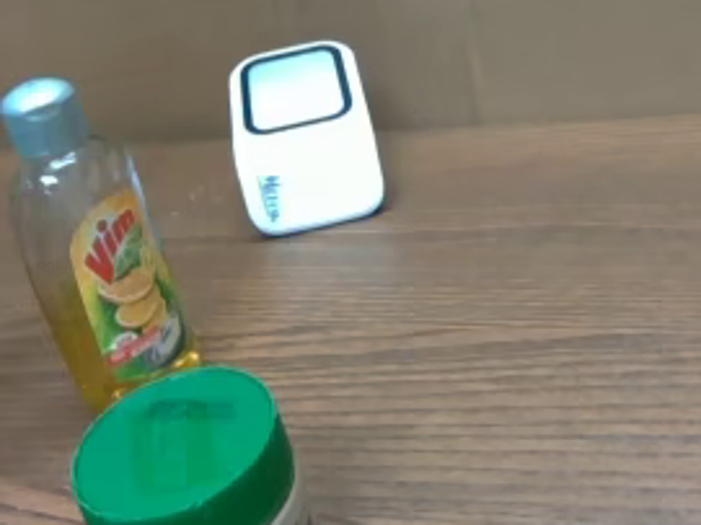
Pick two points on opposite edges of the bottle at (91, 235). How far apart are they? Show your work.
Real size: about 5.7 cm
Endpoints: (23, 260), (145, 217)
Size in the image = sqrt((145 - 23)^2 + (260 - 217)^2) = 129 px
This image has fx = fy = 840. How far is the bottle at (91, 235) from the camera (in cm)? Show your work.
Depth = focal length * real size / size in the image = 840 * 5.7 / 129 = 37.1 cm
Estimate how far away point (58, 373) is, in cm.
45.1
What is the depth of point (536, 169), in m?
0.570
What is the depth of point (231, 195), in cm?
61.9
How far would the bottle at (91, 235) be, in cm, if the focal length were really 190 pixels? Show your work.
Depth = focal length * real size / size in the image = 190 * 5.7 / 129 = 8.4 cm
